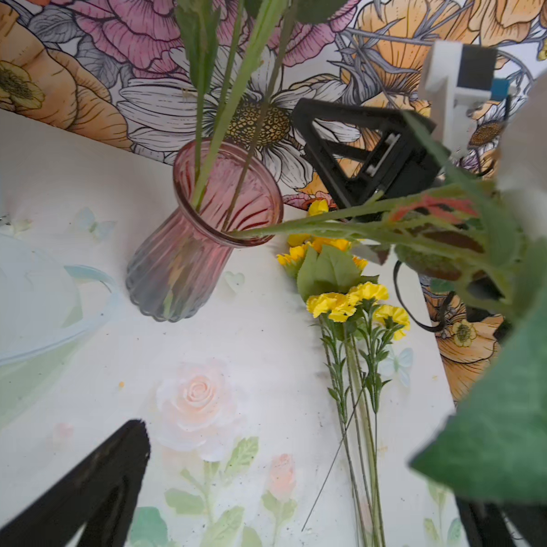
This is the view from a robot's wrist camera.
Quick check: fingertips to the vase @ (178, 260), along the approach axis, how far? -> 202mm
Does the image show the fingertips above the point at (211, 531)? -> yes
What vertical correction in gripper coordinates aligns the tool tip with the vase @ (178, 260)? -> down by 42mm
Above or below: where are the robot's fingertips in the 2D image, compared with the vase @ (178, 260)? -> below
